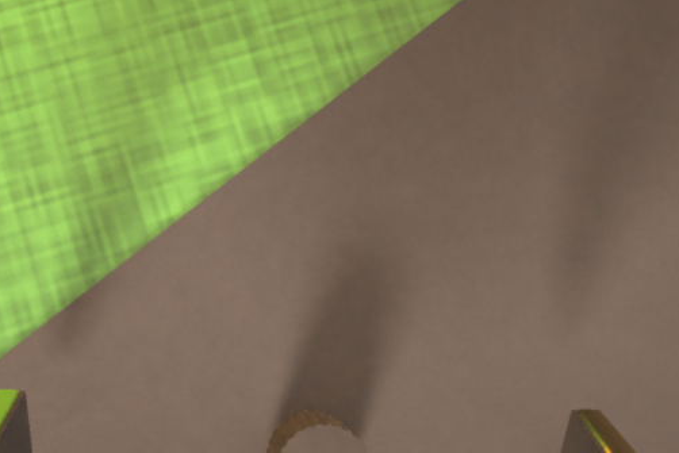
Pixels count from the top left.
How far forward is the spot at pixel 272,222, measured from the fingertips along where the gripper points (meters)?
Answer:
0.034m in the pointing direction.
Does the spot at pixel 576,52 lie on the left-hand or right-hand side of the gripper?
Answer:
My answer: right.
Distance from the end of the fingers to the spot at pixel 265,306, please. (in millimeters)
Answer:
Something like 28mm.
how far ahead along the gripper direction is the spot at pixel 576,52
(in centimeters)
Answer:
The spot at pixel 576,52 is 5.9cm ahead.
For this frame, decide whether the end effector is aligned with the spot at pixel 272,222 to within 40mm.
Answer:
yes
